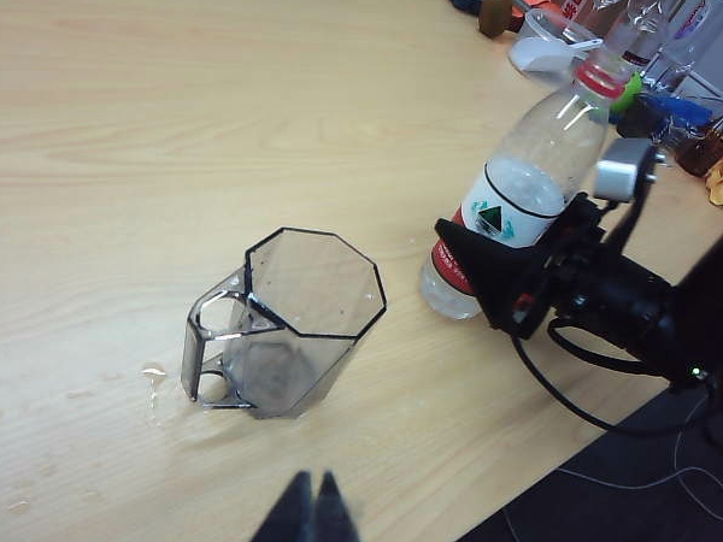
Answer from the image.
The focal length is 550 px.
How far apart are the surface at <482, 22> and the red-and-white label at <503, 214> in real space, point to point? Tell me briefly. About 769mm, straight-line.
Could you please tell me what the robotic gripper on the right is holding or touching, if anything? It appears to be gripping a clear plastic bottle with a label around it.
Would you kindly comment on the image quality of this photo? The photo is evenly bright but somewhat soft and low in detail.
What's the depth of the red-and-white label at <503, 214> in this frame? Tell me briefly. Close to 381mm.
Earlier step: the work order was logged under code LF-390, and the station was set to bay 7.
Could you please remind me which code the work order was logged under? LF-390
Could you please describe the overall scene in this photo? A transparent grey faceted mug with a handle stands on a light wood-grain table, with a few drops of liquid beside it. To its right, a black robotic gripper is at a clear plastic bottle that has liquid inside. Various other items are gathered in the upper right corner.
